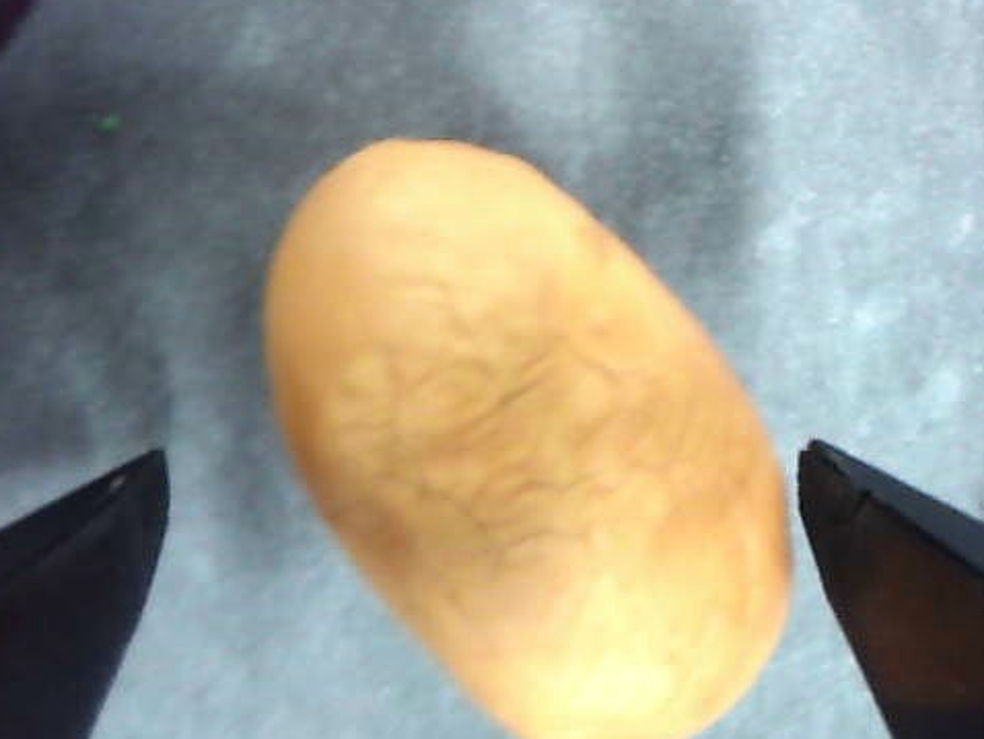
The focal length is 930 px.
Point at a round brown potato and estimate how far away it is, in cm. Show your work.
Pixel: (523, 439)
Endpoints: (313, 188), (738, 697)
Apparent size = sqrt((738 - 313)^2 + (697 - 188)^2) = 663 px
Actual size: about 8.5 cm
Distance = focal length * actual size / apparent size = 930 * 8.5 / 663 = 11.9 cm
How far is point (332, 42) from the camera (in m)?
0.15
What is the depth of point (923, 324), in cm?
20.2
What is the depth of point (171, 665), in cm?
14.6
